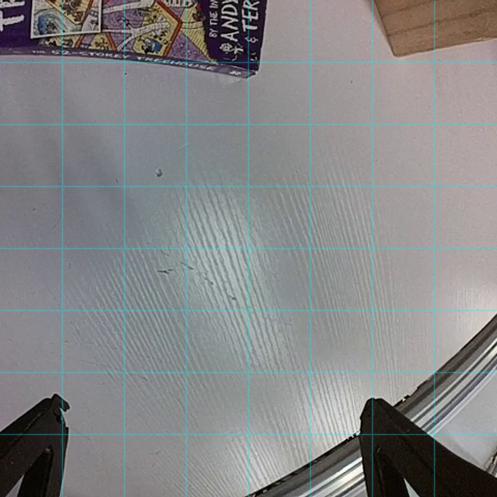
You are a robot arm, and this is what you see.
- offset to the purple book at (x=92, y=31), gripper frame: left by 2.6 in / up by 4.8 in / forward by 5.1 in
